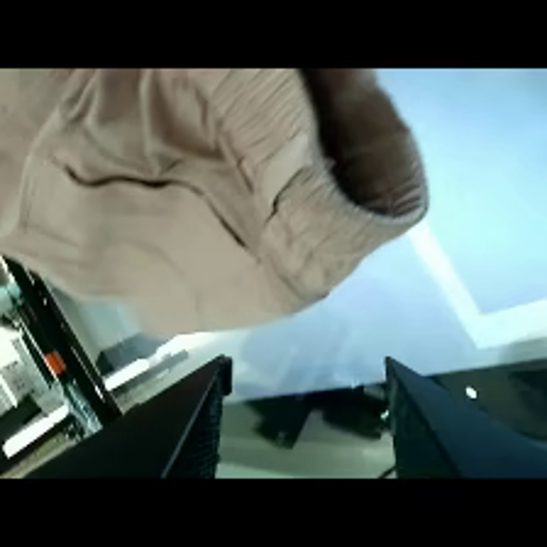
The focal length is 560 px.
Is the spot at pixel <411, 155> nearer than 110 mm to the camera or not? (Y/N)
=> N.
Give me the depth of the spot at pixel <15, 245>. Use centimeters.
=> 36.4 cm.
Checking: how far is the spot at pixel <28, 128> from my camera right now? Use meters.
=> 0.270 m.
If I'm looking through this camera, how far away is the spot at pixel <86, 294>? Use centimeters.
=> 43.1 cm.
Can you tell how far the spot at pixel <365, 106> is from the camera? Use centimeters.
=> 18.3 cm.
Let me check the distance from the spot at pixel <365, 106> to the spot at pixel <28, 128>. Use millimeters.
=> 168 mm.
